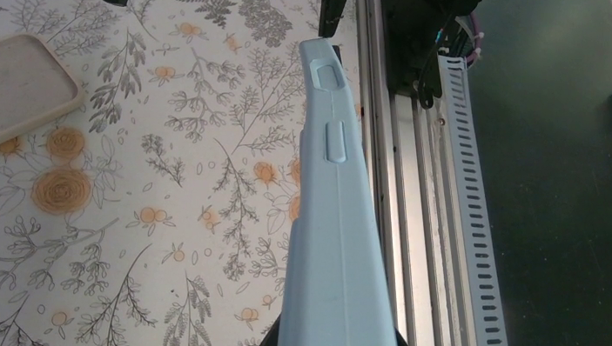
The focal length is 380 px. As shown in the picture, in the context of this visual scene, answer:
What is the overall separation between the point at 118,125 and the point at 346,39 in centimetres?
26.6

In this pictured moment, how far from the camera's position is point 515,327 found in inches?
14.90

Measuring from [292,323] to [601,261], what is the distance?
54.4 cm

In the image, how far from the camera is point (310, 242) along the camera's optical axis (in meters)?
0.072

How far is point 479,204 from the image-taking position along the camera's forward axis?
419 millimetres

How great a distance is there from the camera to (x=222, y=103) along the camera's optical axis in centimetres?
37.1

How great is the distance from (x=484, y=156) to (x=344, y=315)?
1.451 ft

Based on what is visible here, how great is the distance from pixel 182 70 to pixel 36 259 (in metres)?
0.199

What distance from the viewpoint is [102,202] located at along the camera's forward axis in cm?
30.8

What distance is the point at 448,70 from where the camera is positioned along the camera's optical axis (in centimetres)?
47.9

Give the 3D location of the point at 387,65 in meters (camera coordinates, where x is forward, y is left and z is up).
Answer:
(0.446, -0.097, 0.127)

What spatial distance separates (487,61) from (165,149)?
43.2 cm

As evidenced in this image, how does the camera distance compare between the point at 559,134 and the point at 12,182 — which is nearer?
the point at 12,182

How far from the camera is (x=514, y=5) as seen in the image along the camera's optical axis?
0.576 metres

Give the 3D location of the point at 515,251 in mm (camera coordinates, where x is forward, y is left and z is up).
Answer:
(412, -239, -90)

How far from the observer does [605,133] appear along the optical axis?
1.765ft

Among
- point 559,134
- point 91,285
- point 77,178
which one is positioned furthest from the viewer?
point 559,134

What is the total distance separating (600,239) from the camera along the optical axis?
0.459m

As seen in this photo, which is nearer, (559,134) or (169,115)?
(169,115)

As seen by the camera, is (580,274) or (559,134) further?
(559,134)

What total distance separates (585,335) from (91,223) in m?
0.515

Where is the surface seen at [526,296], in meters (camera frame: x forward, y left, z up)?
(0.395, -0.242, -0.135)

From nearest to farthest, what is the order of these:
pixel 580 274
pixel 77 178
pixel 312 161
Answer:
pixel 312 161
pixel 77 178
pixel 580 274
